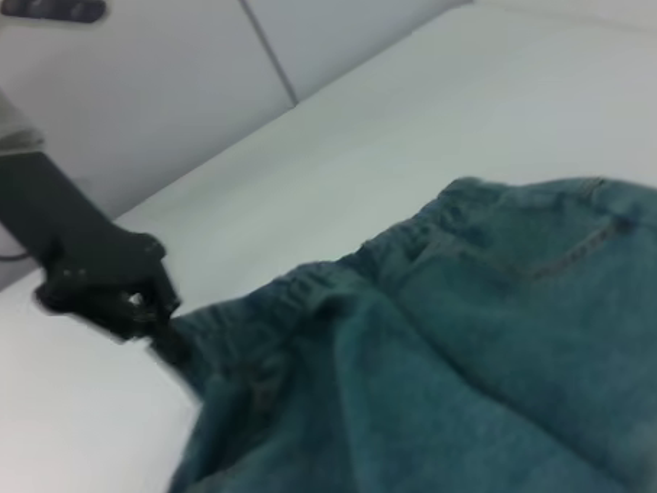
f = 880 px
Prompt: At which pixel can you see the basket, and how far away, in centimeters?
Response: I don't see any basket in this image.

